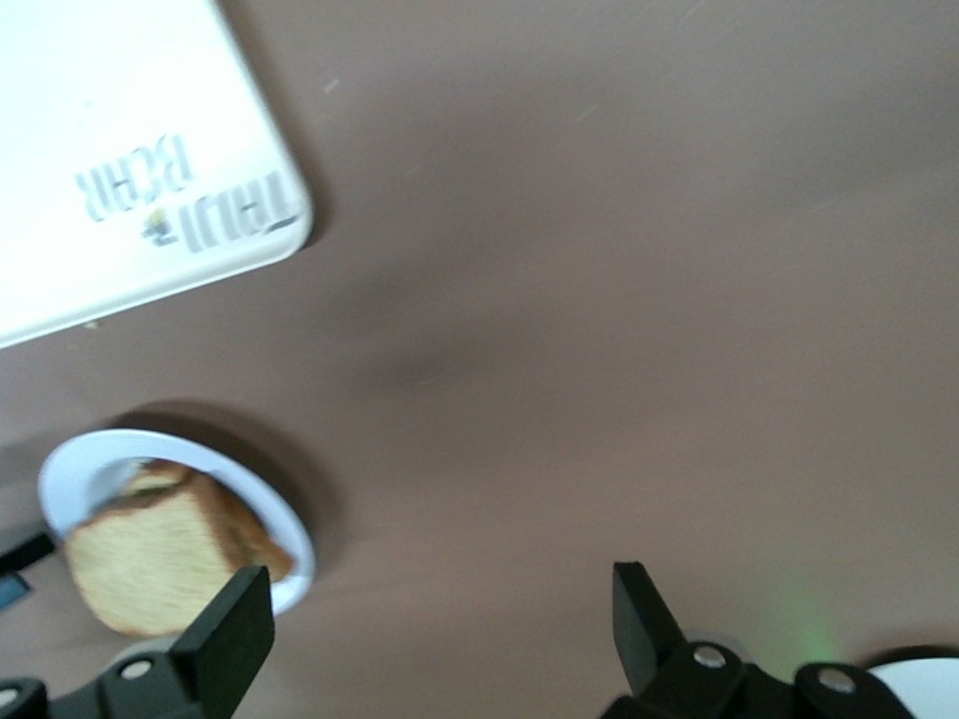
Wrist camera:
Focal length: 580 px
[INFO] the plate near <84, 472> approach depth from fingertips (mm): 270
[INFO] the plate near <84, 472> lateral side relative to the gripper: left
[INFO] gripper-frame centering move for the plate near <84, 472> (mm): left 289 / down 56
